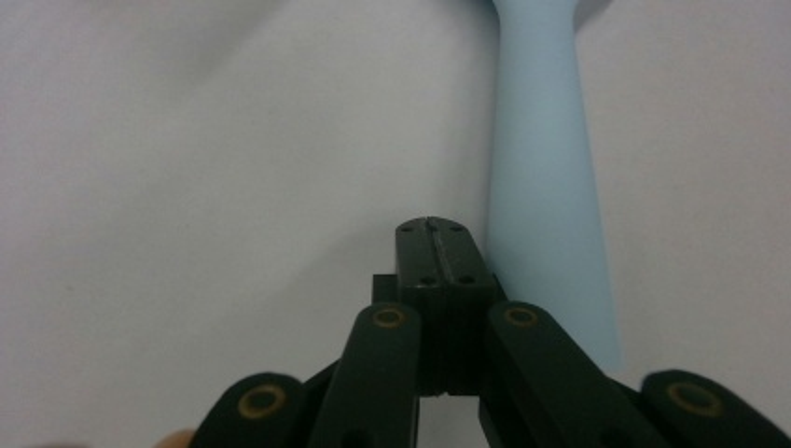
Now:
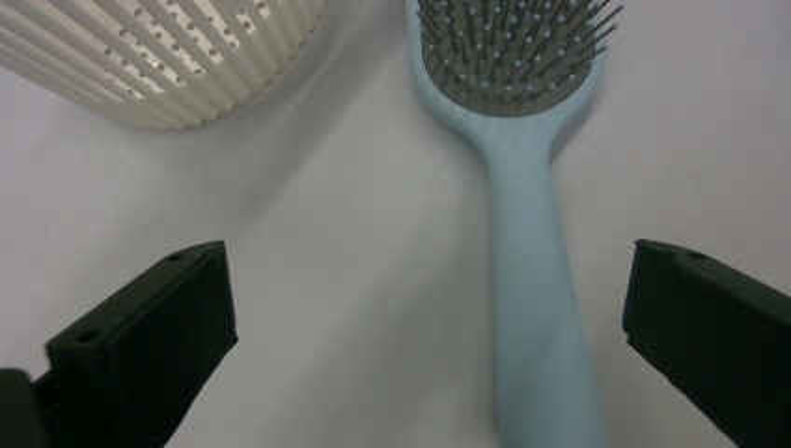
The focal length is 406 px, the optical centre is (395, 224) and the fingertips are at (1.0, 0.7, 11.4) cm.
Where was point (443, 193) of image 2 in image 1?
[445, 62]
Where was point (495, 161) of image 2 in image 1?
[510, 12]
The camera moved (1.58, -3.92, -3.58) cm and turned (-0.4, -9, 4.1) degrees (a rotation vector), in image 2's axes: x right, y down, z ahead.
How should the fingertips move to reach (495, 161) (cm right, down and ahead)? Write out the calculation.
Same point in image 1: (510, 12)
Lens distortion: small
Corrected for the turn = (510, 12) rotated by (0.4, 9, -4.1) degrees = (566, -14)
Parallax in y = -14 - 161 = -175 px
Pixels from centre = -14 - 224 = -238 px
Depth = (focal length * move down - pixels from centre * move ahead) / parallax = (406 * (-3.92) - (-238) * (-3.58)) / (-175) = (-1591.52 - 852.04) / (-175) = -2443.56 / (-175) = 14.0 cm
Right of the camera = (x - centre x) * depth / focal length = (495 - 395) * 14.0 / 406 = 3.4 cm
Down from the camera = (y - centre y) * depth / focal length = (161 - 224) * 14.0 / 406 = -2.2 cm
From the fingertips = (right, down, depth) - fingertips = (3.4, -2.2, 14.0) - (1.0, 0.7, 11.4) = (2.4, -2.9, 2.6) cm
Between the fingers? no
